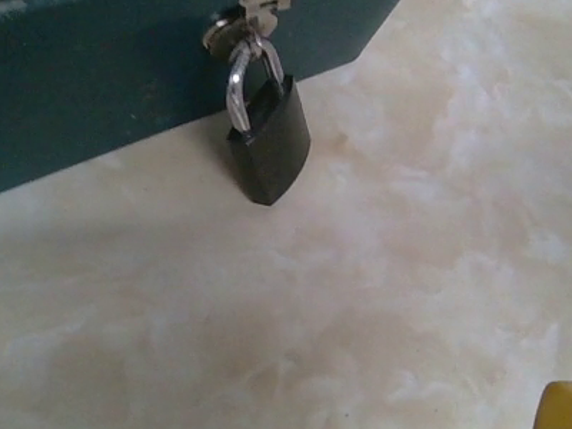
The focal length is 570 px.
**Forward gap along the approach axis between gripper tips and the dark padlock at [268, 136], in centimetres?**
9.0 cm in the pointing direction.

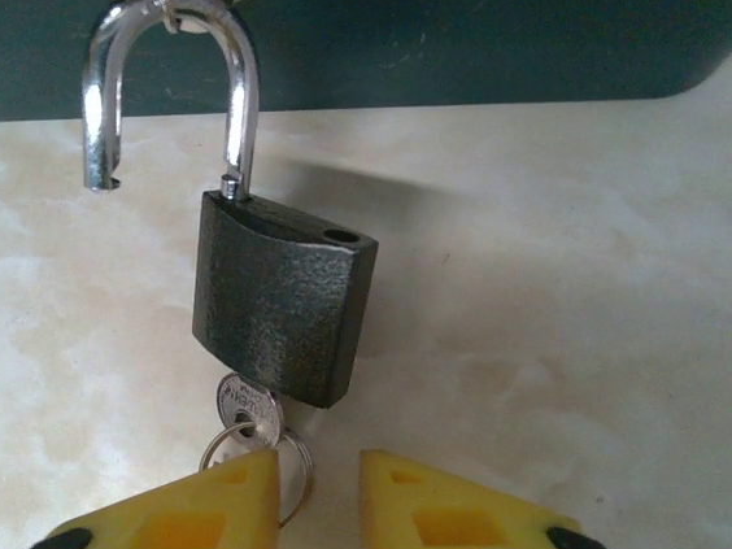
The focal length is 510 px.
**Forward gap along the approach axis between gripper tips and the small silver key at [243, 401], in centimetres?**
1.2 cm in the pointing direction.

